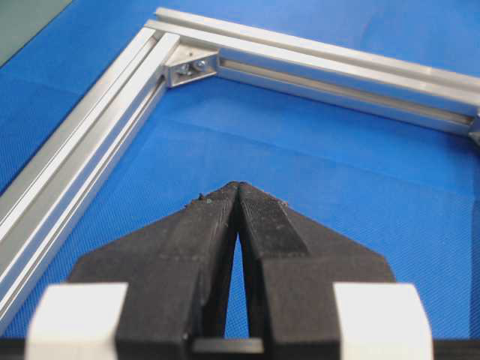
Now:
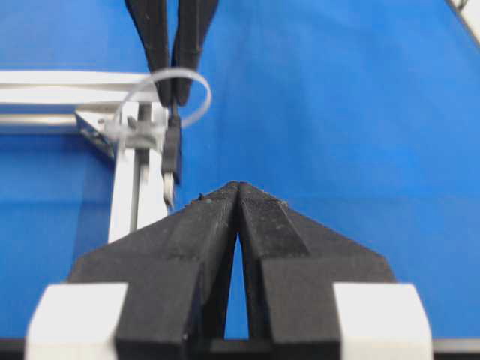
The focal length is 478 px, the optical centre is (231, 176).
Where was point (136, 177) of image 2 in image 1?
out of view
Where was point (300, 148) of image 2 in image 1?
out of view
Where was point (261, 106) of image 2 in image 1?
out of view
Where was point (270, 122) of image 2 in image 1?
out of view
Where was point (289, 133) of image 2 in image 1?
out of view
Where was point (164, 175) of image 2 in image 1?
out of view
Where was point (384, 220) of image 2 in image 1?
out of view
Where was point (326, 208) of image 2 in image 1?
out of view
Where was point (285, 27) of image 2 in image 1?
out of view
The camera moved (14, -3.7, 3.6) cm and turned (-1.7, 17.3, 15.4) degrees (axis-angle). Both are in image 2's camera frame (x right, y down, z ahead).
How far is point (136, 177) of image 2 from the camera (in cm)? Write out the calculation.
Match in image 1: out of view, so can't triangulate
Depth by eye ≈ 26.7 cm
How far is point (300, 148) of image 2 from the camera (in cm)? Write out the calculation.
Match in image 1: out of view, so can't triangulate
Depth by eye ≈ 32.7 cm
